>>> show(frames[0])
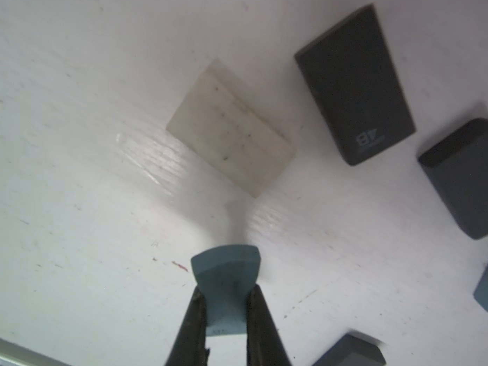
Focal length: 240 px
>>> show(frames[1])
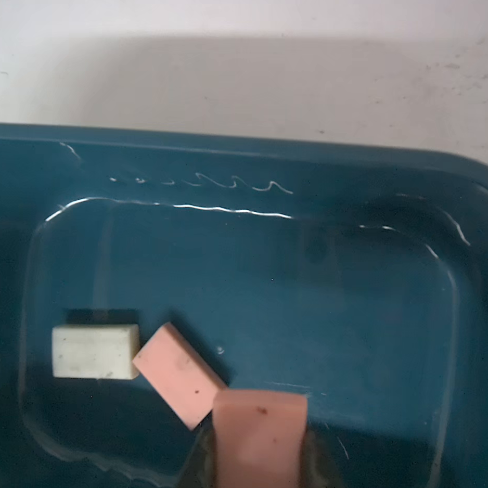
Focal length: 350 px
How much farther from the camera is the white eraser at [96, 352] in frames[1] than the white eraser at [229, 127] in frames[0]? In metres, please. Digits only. 0.092
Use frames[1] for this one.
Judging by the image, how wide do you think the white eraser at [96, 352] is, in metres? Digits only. 0.026
